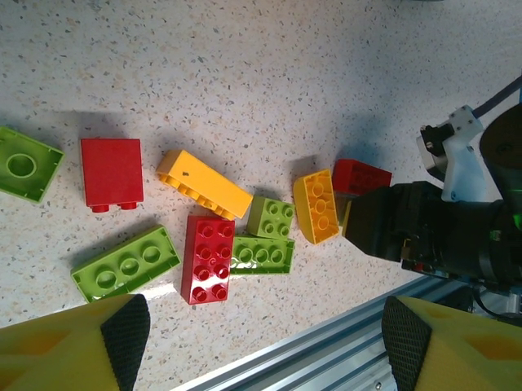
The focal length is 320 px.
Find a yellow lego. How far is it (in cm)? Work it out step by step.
Location: (180, 170)
Opposite edges: (163, 159), (246, 210)
Size in pixels = √((246 − 163)² + (210 − 159)²) = 97 px
Actual size ≈ 6.8 cm
Distance from the camera = focal length × actual size / size in pixels = 320 × 6.8 / 97 = 22.4 cm
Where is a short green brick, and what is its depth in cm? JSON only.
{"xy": [122, 269], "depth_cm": 21.4}
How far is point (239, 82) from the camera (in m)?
0.254
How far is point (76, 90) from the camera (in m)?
0.195
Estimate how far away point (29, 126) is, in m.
0.185
